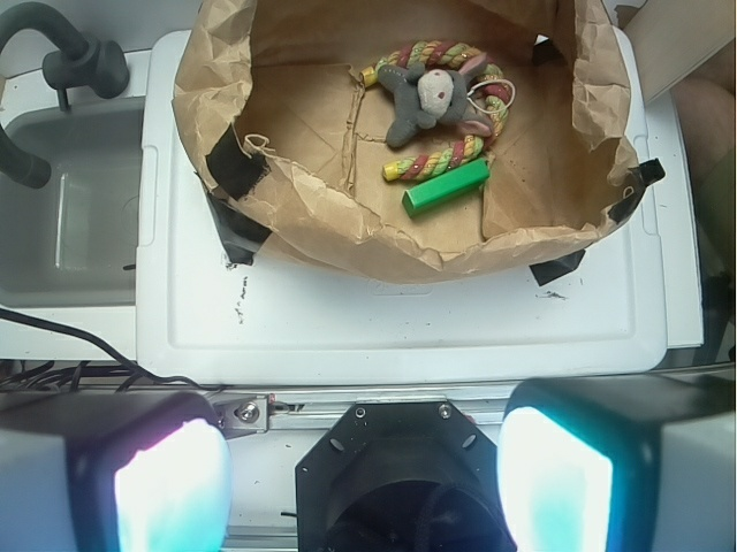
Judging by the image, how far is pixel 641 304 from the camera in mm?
279

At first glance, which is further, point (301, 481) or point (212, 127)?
point (301, 481)

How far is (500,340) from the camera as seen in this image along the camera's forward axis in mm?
282

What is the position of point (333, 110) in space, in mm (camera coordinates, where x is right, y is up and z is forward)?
(-13, 135, 297)

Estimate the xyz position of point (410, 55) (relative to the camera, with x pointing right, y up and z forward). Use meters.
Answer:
(0.047, 0.175, 0.287)

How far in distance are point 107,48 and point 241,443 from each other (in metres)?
0.342

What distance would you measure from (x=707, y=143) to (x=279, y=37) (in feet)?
1.195

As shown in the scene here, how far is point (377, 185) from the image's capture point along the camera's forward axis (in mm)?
293

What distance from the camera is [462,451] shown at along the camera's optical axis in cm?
26.3

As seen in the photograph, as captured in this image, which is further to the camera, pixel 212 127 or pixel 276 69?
pixel 276 69

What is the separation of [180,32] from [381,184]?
223 mm

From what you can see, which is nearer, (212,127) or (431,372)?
(212,127)

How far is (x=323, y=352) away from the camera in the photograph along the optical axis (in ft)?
0.937

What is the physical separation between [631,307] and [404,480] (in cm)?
22.0

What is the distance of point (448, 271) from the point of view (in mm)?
178

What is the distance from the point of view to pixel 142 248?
295mm

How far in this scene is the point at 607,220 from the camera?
0.167m

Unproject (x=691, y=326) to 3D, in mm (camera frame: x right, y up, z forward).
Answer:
(268, -35, 276)

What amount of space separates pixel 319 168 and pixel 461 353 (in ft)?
0.581

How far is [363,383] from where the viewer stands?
0.928 feet
